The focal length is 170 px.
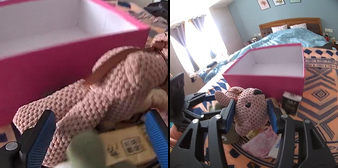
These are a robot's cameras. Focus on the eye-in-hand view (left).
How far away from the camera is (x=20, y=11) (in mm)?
346

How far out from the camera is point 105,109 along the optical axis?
0.424 feet

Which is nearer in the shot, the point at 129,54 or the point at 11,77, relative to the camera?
the point at 129,54

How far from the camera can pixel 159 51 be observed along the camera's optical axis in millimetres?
133

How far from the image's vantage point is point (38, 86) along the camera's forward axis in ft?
0.681

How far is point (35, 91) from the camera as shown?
0.211 meters

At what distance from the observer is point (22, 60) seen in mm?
171

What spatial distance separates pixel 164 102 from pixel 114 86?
0.141 m

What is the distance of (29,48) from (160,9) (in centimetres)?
152.7

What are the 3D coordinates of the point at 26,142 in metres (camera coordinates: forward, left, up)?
(0.079, 0.030, -0.030)

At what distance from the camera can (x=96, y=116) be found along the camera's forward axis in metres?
0.129

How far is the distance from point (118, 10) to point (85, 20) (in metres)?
0.134

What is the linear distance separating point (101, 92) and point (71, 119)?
0.104 feet

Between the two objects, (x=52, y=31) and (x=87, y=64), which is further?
(x=52, y=31)

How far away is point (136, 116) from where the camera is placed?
0.774 ft

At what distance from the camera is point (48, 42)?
383 mm

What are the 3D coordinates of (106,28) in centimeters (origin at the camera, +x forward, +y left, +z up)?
(34.7, -4.7, 11.9)

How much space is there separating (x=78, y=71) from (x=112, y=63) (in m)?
0.103

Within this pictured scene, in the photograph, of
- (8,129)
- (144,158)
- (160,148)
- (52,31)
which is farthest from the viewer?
(52,31)

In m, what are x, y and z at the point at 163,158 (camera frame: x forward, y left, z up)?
(0.077, -0.041, -0.041)

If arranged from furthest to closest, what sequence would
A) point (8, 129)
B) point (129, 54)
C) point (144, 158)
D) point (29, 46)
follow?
point (29, 46)
point (8, 129)
point (144, 158)
point (129, 54)

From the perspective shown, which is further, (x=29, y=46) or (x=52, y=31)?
(x=52, y=31)

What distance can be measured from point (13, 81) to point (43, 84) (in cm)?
4.0
